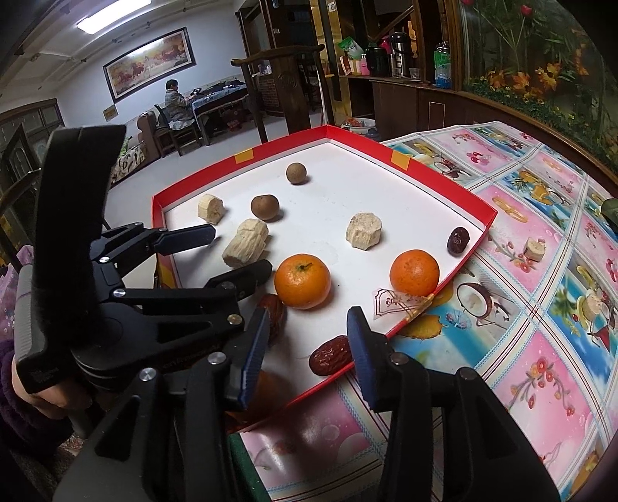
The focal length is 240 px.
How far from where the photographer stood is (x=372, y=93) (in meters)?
1.71

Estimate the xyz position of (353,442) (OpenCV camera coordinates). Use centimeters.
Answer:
(2.5, 10.0, 9.6)

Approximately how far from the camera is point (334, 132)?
0.30 metres

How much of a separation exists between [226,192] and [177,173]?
2895 mm

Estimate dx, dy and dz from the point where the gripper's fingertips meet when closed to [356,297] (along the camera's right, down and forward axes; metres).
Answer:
(0.032, -0.008, 0.024)

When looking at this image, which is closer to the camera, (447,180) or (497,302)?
(497,302)

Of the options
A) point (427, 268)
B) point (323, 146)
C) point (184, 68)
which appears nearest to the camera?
point (427, 268)

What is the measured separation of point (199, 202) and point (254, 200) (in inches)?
2.19

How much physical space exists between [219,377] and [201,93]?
4201 mm

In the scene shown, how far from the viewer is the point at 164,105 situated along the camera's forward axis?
2.80 meters

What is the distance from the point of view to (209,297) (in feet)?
0.37

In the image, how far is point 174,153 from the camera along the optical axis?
3243 mm

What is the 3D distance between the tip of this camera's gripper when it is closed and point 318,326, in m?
0.02

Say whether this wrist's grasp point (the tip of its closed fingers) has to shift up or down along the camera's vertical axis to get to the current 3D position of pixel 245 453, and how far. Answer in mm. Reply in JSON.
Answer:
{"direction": "down", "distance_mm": 77}

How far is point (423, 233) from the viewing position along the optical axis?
0.607 feet

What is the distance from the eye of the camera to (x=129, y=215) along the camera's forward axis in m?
2.07

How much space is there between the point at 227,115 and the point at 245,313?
4.17 meters

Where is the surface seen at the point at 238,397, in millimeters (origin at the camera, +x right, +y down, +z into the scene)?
(-20, 43, 61)

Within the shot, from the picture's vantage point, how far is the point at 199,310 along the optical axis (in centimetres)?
11.2

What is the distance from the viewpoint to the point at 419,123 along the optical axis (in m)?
1.18

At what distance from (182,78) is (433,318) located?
206.11 inches

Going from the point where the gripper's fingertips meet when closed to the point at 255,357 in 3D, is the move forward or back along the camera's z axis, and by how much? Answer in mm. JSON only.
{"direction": "back", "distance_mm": 47}

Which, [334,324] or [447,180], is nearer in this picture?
[334,324]

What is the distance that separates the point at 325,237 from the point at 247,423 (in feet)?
0.47

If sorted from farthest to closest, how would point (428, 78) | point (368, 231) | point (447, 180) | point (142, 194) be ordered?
point (142, 194) → point (428, 78) → point (447, 180) → point (368, 231)

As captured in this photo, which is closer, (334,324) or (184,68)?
(334,324)

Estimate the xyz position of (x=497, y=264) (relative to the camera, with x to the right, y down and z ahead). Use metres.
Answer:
(0.164, 0.009, 0.156)
